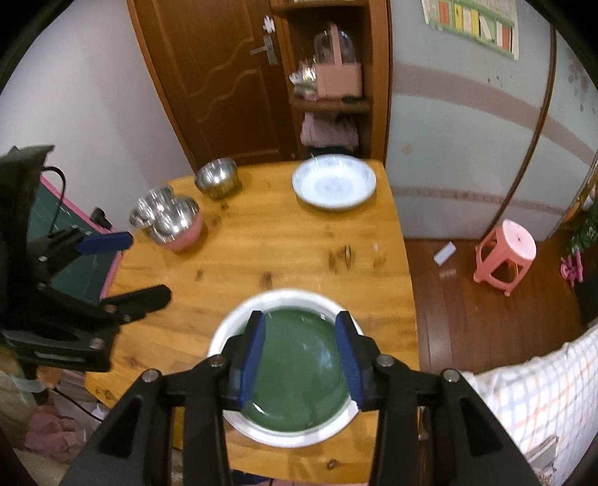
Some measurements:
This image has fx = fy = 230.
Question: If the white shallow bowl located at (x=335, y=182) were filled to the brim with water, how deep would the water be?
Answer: Around 2.4 cm.

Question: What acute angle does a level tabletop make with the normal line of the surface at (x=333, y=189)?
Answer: Around 89°.

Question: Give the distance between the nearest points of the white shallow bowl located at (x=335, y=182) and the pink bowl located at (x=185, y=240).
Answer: Around 19.7 cm.

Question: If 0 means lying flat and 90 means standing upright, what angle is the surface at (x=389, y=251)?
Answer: Around 0°.

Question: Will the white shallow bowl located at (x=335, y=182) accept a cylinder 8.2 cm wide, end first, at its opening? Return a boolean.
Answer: True

